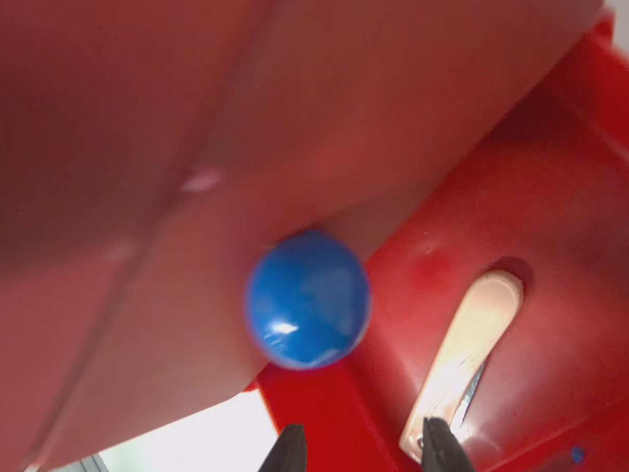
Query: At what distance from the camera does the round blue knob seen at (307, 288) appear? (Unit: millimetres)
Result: Around 77 millimetres.
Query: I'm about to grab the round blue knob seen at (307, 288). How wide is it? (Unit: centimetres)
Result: Somewhere near 3.0 centimetres.
